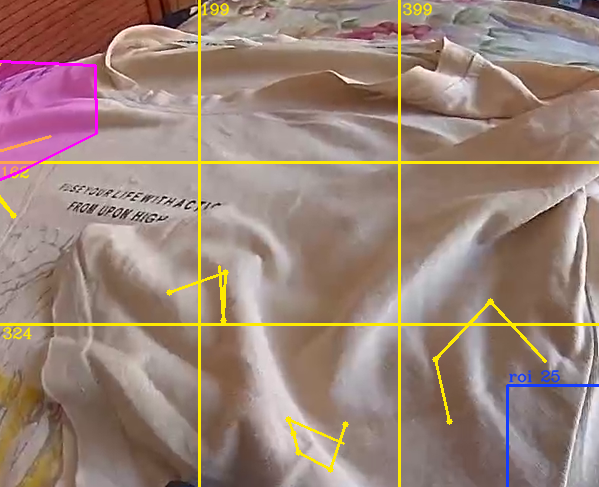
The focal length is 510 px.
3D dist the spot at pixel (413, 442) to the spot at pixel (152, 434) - 64 millimeters
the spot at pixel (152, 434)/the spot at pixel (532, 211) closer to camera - the spot at pixel (152, 434)
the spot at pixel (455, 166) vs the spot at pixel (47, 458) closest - the spot at pixel (47, 458)
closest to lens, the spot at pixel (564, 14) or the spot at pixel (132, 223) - the spot at pixel (132, 223)
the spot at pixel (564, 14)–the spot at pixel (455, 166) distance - 1113 millimeters
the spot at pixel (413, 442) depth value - 109 millimeters
